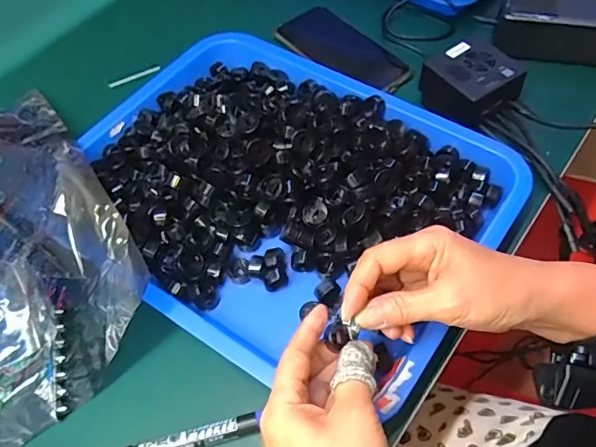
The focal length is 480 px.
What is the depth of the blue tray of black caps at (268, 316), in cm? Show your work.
Edge pixels: (87, 130), (441, 344)
Real span: about 37.4 cm
Apparent span = sqrt((441 - 87)^2 + (344 - 130)^2) = 414 px
Distance = focal length * real span / apparent span = 480 * 37.4 / 414 = 43.4 cm
